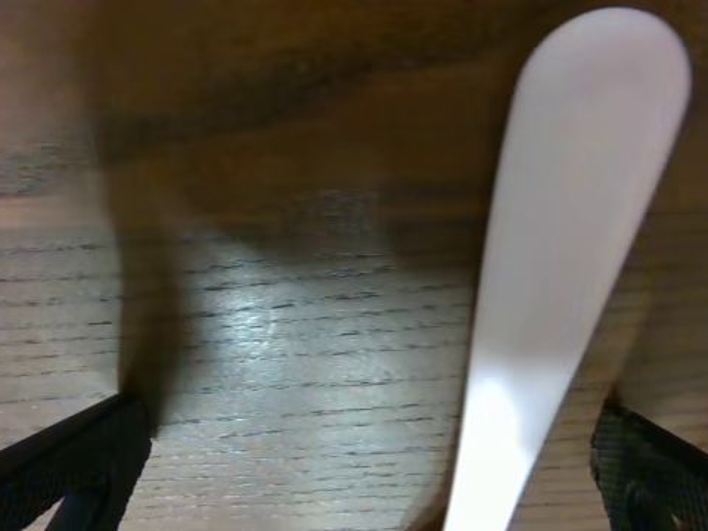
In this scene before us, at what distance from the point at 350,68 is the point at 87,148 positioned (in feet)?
0.134

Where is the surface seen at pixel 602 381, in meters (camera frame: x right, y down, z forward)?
(0.047, 0.022, 0.088)

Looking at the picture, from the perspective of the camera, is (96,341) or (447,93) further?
(96,341)

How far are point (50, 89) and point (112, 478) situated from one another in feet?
0.218

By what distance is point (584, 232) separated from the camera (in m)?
0.073

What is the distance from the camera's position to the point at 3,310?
86mm

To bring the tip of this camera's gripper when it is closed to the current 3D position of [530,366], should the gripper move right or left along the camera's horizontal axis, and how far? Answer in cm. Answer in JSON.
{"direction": "right", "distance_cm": 3.0}

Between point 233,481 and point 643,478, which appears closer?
point 643,478

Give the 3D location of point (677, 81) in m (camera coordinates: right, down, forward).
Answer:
(0.043, -0.025, 0.062)

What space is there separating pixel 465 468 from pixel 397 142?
0.223 ft

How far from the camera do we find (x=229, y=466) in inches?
4.03

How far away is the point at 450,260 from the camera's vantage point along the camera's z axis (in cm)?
7.8

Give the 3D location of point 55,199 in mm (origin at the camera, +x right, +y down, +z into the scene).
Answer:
(-47, -10, 76)

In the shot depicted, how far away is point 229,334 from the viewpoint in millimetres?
86

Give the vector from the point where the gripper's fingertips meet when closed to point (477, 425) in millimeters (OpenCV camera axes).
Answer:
(21, -3, -3)

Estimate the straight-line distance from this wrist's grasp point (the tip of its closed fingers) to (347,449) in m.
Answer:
0.006

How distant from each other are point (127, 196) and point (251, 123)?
0.023 metres

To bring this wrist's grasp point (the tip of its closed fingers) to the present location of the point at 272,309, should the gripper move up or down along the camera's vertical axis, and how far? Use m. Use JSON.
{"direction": "up", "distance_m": 0.027}

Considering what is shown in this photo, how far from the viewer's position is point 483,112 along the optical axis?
6.7 cm

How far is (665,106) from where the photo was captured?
0.208 ft

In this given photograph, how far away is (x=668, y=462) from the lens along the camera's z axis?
0.236 ft

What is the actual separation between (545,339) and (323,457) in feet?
0.167

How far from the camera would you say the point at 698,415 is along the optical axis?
9.1 cm

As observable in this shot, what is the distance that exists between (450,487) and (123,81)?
98 mm

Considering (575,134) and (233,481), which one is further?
(233,481)
